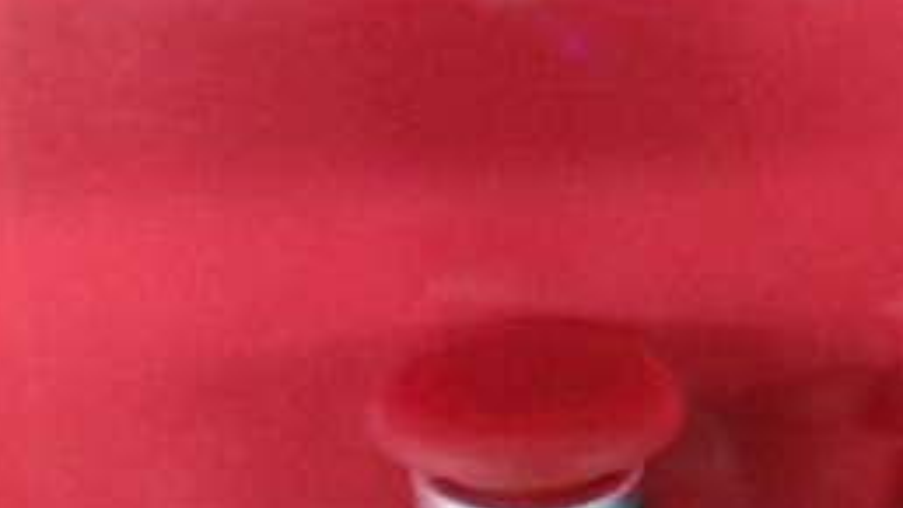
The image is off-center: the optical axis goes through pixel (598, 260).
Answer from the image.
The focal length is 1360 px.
Could you estimate the x, y, z coordinates of the red-capped button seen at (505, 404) relative to the camera? I'd like them in mm, and the axes are x right, y up, z backward. Answer: (-12, -18, -173)
